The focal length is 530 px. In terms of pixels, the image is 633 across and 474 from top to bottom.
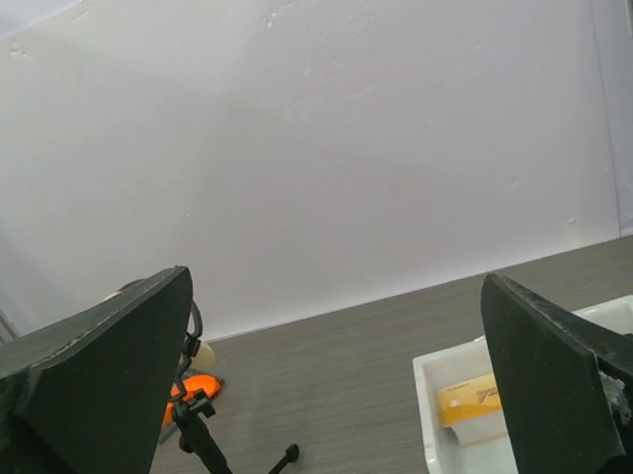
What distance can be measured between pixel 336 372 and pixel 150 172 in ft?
1.416

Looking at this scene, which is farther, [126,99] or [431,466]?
[126,99]

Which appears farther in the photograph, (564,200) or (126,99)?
(126,99)

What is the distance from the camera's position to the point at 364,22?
2.288 feet

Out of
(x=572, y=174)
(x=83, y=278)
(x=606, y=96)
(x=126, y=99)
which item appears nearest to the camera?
(x=606, y=96)

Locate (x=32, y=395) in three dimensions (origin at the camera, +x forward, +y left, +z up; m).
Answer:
(0.078, 0.041, -0.023)

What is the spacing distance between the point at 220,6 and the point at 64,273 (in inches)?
22.60

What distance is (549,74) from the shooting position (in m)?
0.685

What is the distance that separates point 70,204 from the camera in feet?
3.006

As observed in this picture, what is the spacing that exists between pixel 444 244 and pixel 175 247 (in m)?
0.455

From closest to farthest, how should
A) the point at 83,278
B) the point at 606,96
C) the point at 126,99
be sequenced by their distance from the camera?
the point at 606,96
the point at 126,99
the point at 83,278

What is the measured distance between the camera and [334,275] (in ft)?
2.914

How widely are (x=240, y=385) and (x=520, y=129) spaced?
55.7 centimetres

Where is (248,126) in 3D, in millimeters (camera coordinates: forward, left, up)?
(795, 102, 167)

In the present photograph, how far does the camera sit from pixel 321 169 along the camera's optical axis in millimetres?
805

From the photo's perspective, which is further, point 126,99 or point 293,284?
point 293,284

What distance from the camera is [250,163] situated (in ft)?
2.698

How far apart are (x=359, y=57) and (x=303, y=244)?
31.1cm

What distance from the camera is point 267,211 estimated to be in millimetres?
855

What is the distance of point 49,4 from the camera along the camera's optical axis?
0.763 meters

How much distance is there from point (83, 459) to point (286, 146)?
2.385ft

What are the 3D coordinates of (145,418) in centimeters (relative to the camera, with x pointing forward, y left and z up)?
(12.2, 3.9, -4.1)

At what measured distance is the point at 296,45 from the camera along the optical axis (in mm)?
728
